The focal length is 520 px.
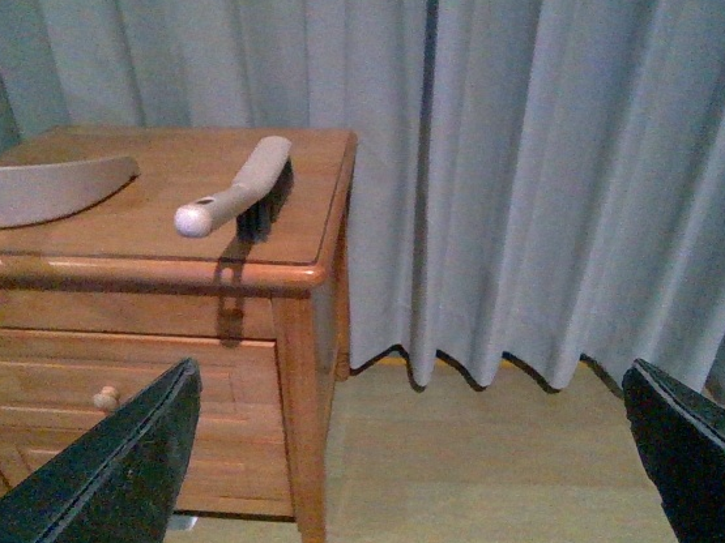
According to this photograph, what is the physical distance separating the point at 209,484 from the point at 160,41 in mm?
631

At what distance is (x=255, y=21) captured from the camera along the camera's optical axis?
74.5 cm

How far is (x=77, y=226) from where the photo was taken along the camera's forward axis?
0.53 m

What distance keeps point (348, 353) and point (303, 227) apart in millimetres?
547

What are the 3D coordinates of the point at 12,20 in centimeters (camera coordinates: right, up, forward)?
(-49.6, 35.6, 72.6)

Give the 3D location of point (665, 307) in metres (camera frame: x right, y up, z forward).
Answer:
(0.554, -0.066, 0.942)

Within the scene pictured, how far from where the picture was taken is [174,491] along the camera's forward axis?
92 mm

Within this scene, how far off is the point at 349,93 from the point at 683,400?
0.75 metres

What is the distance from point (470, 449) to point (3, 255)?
2.427ft

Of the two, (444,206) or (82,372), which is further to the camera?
(444,206)

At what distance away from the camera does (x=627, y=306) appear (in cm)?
99.9

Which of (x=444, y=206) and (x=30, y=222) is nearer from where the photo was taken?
(x=30, y=222)

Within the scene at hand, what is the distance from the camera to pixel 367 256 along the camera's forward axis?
935mm

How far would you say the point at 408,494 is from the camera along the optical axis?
0.82 metres

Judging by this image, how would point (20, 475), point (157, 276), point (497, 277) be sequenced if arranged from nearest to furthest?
point (157, 276), point (20, 475), point (497, 277)

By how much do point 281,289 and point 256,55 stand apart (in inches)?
17.92

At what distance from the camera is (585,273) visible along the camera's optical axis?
0.88 meters

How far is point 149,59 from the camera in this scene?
780 millimetres

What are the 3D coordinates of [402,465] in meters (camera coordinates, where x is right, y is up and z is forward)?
(0.068, -0.323, 0.869)

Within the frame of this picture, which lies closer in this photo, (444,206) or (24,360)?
(24,360)

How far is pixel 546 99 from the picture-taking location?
27.58 inches

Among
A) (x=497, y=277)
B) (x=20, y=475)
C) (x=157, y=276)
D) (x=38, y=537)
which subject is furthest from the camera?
(x=497, y=277)

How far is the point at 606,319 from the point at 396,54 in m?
0.67
